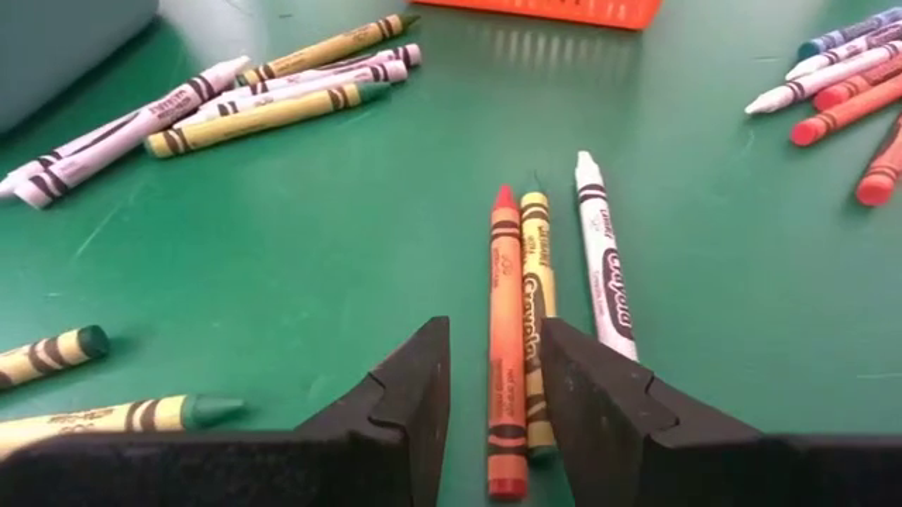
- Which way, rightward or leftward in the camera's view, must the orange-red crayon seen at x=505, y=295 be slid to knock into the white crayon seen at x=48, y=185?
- leftward
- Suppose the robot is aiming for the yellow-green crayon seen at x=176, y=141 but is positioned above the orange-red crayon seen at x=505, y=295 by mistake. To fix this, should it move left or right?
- left
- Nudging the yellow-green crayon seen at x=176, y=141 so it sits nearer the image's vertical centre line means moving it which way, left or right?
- right
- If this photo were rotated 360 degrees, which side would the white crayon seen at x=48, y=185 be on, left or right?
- left
